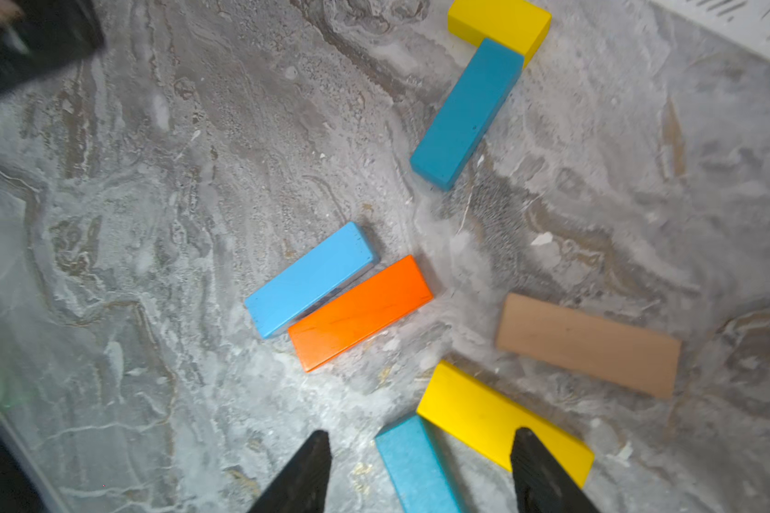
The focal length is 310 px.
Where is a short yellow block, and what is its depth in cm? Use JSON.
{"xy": [461, 405], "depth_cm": 17.2}
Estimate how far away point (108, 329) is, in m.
0.23
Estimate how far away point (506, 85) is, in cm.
19.2
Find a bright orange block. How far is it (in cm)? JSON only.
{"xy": [393, 293], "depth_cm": 18.7}
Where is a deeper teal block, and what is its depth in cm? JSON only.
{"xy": [470, 108], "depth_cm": 19.4}
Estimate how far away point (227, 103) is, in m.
0.24
